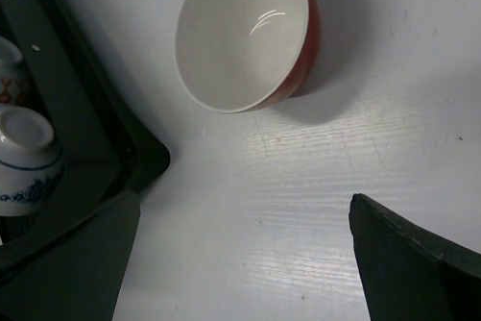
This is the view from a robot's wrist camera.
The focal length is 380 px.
If the camera pans steadily, which direction, left or right, keeps the blue-flowered bowl at column 1, row 150 in view the longest? -> left
Sharing only one half of the picture, left or right, which half would mostly show the blue-flowered bowl at column 1, row 150? -> left
